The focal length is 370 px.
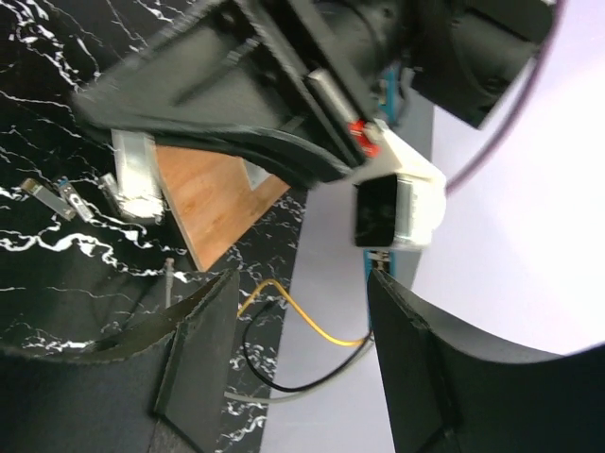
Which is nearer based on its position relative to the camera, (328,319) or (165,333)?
(165,333)

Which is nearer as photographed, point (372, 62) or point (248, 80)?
point (248, 80)

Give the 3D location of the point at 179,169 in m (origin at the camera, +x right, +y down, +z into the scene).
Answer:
(-0.185, -0.089, 0.539)

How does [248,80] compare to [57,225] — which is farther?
[57,225]

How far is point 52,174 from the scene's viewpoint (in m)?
0.400

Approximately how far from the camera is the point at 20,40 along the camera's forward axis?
367mm

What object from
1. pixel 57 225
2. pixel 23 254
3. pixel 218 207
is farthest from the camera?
pixel 218 207

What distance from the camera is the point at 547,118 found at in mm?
696

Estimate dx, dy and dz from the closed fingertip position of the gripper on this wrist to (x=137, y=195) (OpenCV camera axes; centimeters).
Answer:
(-7.0, -3.4, 0.8)

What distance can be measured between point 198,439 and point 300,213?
80.2 cm

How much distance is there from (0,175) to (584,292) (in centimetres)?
82.0

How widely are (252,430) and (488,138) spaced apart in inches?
30.88

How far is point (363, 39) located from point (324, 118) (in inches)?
2.12

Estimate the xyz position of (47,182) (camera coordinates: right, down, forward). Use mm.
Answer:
(-280, -52, 396)

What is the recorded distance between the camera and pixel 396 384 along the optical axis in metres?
0.103

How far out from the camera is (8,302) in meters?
0.371

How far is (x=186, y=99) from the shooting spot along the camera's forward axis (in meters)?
0.161

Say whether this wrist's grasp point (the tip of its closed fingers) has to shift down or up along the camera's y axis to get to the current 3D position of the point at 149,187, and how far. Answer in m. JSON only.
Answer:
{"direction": "up", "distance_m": 0.038}

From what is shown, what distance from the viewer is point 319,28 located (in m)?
0.166

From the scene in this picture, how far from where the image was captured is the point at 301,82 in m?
0.171

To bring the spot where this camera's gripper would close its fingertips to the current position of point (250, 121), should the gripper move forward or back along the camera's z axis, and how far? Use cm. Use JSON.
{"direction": "forward", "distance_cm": 2.4}

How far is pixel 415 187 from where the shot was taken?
0.199m

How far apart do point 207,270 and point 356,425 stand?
0.427 meters

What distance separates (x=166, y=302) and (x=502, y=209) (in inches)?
24.58

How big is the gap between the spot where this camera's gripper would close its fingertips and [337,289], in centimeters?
69.3

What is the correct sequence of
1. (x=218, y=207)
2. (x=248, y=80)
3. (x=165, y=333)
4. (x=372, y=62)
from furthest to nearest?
(x=218, y=207) > (x=372, y=62) > (x=248, y=80) > (x=165, y=333)

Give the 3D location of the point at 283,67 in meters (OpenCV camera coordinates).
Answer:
(-0.010, -0.074, 0.167)
